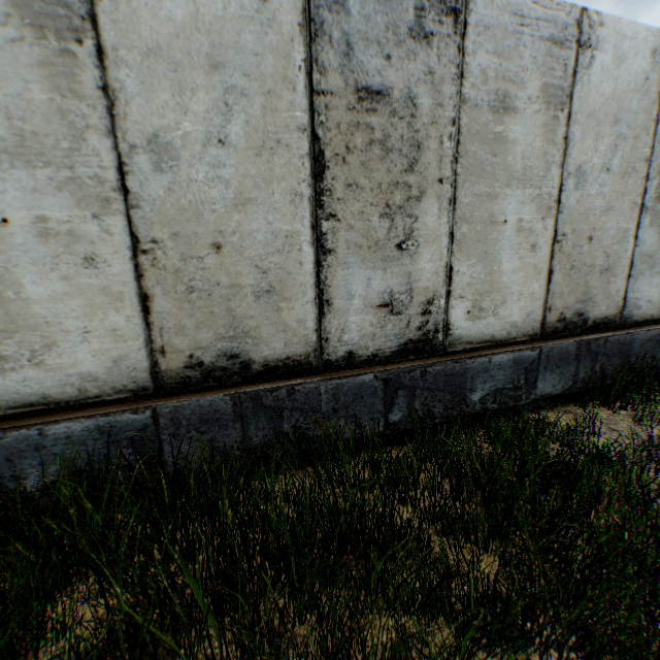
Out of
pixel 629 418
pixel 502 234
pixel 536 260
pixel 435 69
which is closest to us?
pixel 435 69

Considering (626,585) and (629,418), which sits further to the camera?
(629,418)

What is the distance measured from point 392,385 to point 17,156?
2.98m

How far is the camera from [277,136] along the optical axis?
89.5 inches

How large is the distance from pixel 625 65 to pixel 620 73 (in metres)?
0.09

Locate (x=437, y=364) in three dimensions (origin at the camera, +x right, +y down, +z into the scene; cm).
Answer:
(101, 33, 311)

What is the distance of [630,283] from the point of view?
3.80 m

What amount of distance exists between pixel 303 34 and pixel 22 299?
247 cm

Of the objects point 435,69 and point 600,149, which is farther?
point 600,149

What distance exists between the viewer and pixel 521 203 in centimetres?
306

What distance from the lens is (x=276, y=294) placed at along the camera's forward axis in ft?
8.23

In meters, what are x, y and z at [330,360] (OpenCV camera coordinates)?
(0.00, 0.26, 2.78)

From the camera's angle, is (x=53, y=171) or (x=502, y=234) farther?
(x=502, y=234)

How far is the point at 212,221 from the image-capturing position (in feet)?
7.40

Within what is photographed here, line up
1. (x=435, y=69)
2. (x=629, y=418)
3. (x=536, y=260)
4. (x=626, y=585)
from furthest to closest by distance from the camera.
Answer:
1. (x=629, y=418)
2. (x=536, y=260)
3. (x=435, y=69)
4. (x=626, y=585)

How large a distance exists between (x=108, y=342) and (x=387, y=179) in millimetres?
2342

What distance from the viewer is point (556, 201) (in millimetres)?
3188

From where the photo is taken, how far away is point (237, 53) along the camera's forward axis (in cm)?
209

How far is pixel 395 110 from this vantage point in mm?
2496

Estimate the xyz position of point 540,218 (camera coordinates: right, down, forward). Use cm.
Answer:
(203, -107, 317)

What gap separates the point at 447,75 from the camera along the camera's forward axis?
2.57m

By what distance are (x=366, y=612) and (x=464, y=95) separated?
11.8 feet

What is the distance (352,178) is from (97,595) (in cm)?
306
